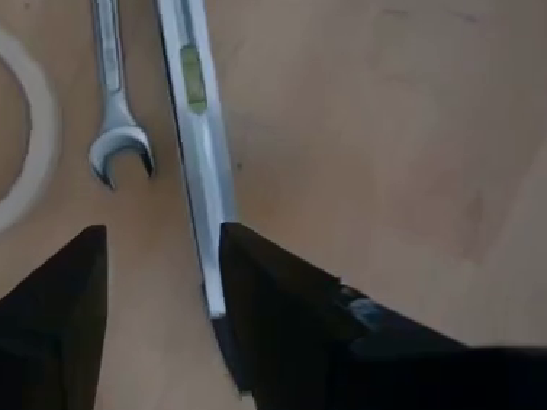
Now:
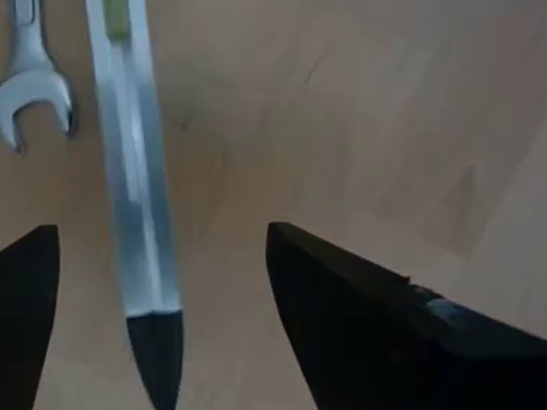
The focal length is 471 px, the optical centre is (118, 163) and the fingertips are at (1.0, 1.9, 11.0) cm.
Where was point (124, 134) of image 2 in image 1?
[203, 175]
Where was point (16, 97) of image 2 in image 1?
[108, 150]
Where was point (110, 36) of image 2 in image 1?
[191, 103]
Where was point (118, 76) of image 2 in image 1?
[197, 131]
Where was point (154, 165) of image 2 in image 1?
[227, 200]
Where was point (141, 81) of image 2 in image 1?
[214, 134]
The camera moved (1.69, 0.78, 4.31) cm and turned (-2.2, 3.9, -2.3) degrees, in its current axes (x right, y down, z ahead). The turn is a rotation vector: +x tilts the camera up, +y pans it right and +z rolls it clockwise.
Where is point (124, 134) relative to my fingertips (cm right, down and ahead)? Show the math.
In image 1: (203, 175)
Lens distortion: small
Corrected for the turn = (203, 175) rotated by (2.2, -3.9, 2.3) degrees = (170, 160)
Shift in x = 170 - 124 = 46 px
Pixels from centre = 170 - 118 = 52 px
Depth = (focal length × move right - pixels from centre × move ahead) / shift = (471 × 1.69 - 52 × 4.31) / 46 = (795.99 - 224.12) / 46 = 571.87 / 46 = 12.4 cm
Right of the camera = (x - centre x) × depth / focal length = (124 - 118) × 12.4 / 471 = 0.2 cm
Down from the camera = (y - centre y) × depth / focal length = (134 - 163) × 12.4 / 471 = -0.8 cm
From the fingertips = (right, down, depth) - fingertips = (0.2, -0.8, 12.4) - (1.0, 1.9, 11.0) = (-0.8, -2.7, 1.4) cm
Would closing now pinch that exact spot? no
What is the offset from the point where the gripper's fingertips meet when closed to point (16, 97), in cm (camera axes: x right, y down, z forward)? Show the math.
In image 1: (108, 150)
Lens distortion: small
Corrected for the turn = (108, 150) rotated by (2.2, -3.9, 2.3) degrees = (77, 131)
Shift in x = 77 - 16 = 61 px
Pixels from centre = 77 - 118 = -41 px
Depth = (focal length × move right - pixels from centre × move ahead) / shift = (471 × 1.69 - (-41) × 4.31) / 61 = (795.99 - (-176.71)) / 61 = 972.7 / 61 = 15.9 cm
Right of the camera = (x - centre x) × depth / focal length = (16 - 118) × 15.9 / 471 = -3.4 cm
Down from the camera = (y - centre y) × depth / focal length = (97 - 163) × 15.9 / 471 = -2.2 cm
From the fingertips = (right, down, depth) - fingertips = (-3.4, -2.2, 15.9) - (1.0, 1.9, 11.0) = (-4.4, -4.1, 4.9) cm
Would closing now pinch that exact spot? no
